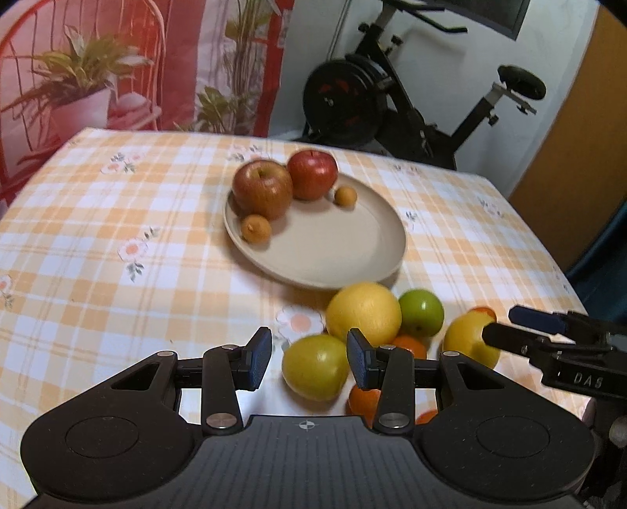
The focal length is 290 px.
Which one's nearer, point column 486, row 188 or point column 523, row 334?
point column 523, row 334
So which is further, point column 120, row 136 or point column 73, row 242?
point column 120, row 136
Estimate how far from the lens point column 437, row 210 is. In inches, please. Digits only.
16.3
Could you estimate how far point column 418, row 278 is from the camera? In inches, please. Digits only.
12.1
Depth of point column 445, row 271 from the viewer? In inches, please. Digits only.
12.8
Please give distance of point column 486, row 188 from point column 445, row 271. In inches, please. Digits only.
14.1
